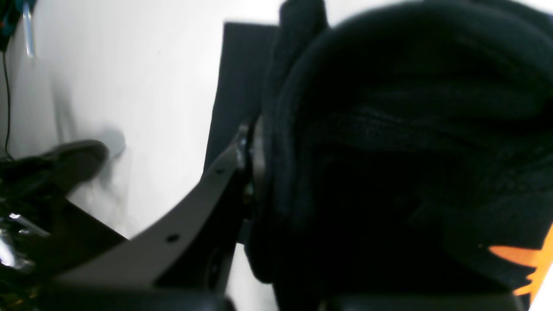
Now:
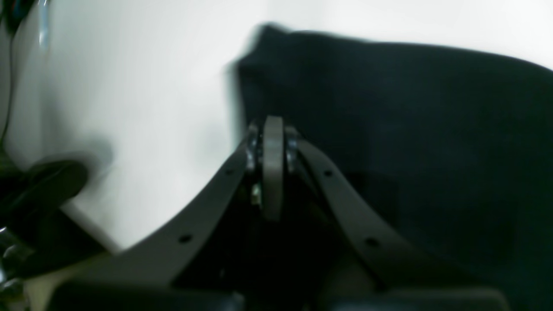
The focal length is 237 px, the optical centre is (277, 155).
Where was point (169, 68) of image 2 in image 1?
[120, 52]
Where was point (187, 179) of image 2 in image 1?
[148, 142]
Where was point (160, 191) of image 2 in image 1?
[130, 158]
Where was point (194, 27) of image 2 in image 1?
[133, 13]
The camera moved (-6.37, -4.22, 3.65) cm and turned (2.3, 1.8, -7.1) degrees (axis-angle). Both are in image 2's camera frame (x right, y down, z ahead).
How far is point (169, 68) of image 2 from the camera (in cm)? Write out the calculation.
Match in image 1: (120, 52)
Lens distortion: small
Corrected for the turn = (120, 52) rotated by (-2.3, -1.8, 7.1) degrees = (126, 42)
Parallax in x = 126 - 169 = -43 px
Pixels from centre = 126 - 277 = -151 px
Depth = (focal length * move right - pixels from centre * move ahead) / parallax = (237 * (-6.37) - (-151) * 3.65) / (-43) = (-1509.69 - (-551.15)) / (-43) = -958.54 / (-43) = 22.3 cm
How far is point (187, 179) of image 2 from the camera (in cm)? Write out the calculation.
Match in image 1: (148, 142)
Lens distortion: small
Corrected for the turn = (148, 142) rotated by (-2.3, -1.8, 7.1) degrees = (141, 135)
Parallax in x = 141 - 187 = -46 px
Pixels from centre = 141 - 277 = -136 px
Depth = (focal length * move right - pixels from centre * move ahead) / parallax = (237 * (-6.37) - (-136) * 3.65) / (-46) = (-1509.69 - (-496.4)) / (-46) = -1013.29 / (-46) = 22.0 cm
